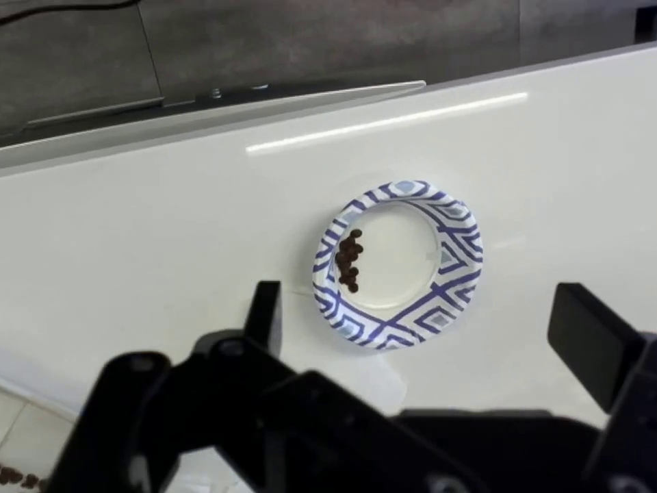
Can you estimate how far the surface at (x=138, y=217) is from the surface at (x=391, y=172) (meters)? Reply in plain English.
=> Measured point to point, the surface at (x=391, y=172) and the surface at (x=138, y=217) are 0.210m apart.
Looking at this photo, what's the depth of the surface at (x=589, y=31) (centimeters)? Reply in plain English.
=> The estimated depth of the surface at (x=589, y=31) from the camera is 133.9cm.
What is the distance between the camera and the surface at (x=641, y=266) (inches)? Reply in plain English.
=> From where the picture was taken, the surface at (x=641, y=266) is about 20.9in away.
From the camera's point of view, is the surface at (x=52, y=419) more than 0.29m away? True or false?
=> true
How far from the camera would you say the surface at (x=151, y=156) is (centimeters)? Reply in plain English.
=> The surface at (x=151, y=156) sits 37.8cm from the camera.
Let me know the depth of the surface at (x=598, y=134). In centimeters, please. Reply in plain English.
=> The z-distance from the camera to the surface at (x=598, y=134) is 46.2cm.
